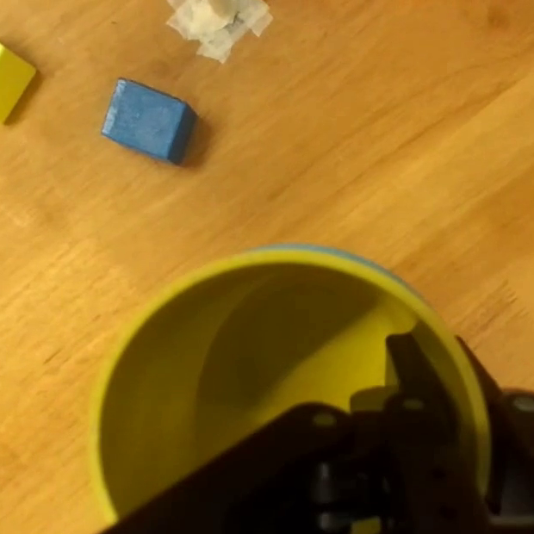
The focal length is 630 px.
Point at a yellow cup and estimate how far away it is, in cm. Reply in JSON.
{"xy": [257, 339], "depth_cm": 20.0}
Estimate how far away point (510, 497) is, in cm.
11.8
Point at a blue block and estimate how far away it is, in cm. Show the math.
Pixel: (150, 118)
Edges: (139, 150), (161, 92)
Apparent size = √((161 - 139)² + (150 - 92)²) = 62 px
Physical size ≈ 2.9 cm
Depth = focal length × physical size / apparent size = 630 × 2.9 / 62 = 29.5 cm
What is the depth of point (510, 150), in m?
0.329
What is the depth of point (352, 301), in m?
0.199
